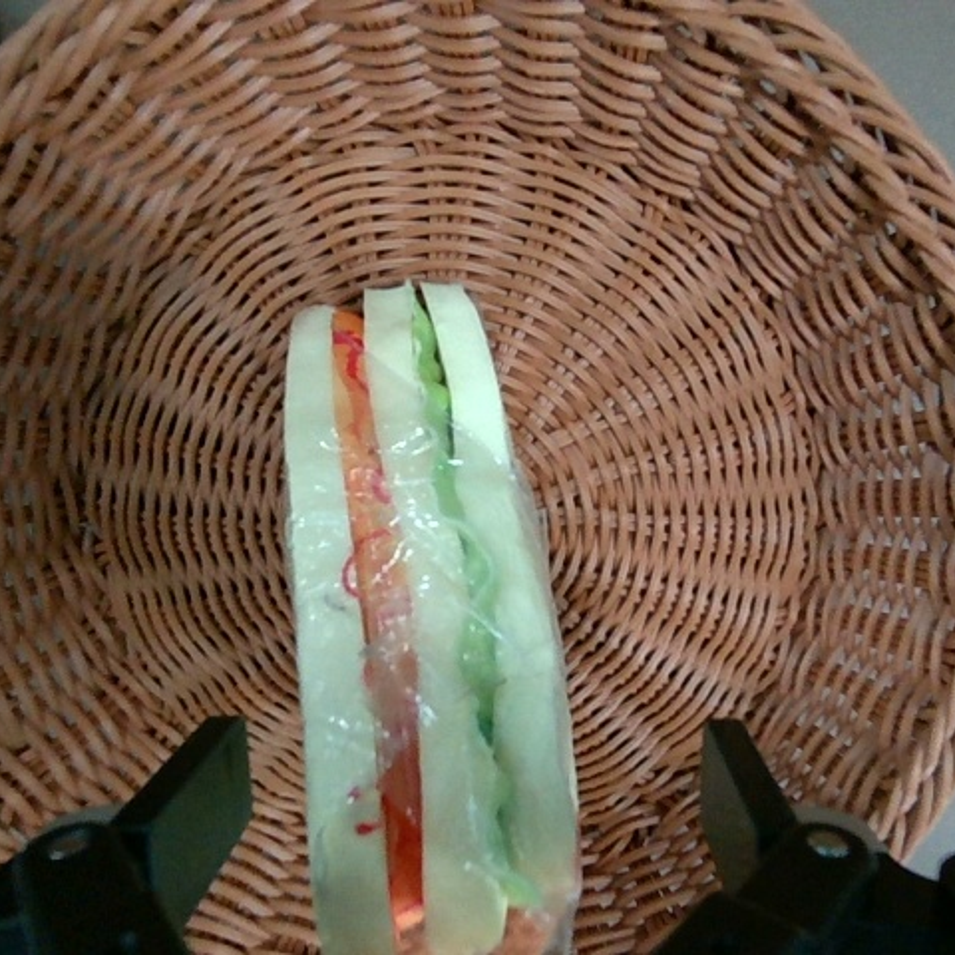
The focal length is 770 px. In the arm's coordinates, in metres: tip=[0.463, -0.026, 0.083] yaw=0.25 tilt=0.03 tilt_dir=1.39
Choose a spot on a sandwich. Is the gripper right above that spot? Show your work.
Sandwich: pixel (424, 659)
Spot straight below the gripper: (481, 735)
Error right in the picture ≈ -0.010 m
Error up in the picture ≈ 0.023 m
Picture right, in the arm's axes = (cos(yaw), sin(yaw)) = (cos(0.25), sin(0.25)) = (0.969, 0.247)
Picture up, in the arm's axes = (-sin(yaw), cos(yaw)) = (-0.247, 0.969)
Move = error right * picture right + error up * picture up = -0.010 * (0.969, 0.247) + 0.023 * (-0.247, 0.969) = (-0.015, 0.020) m
Goal = tip + move = (0.463, -0.026) + (-0.015, 0.020) = (0.448, -0.006) m
Distance to move = sqrt((-0.015)^2 + 0.020^2) = 0.025 m
Lined up (within 0.02 m)? 0.025 >= 0.02, so no
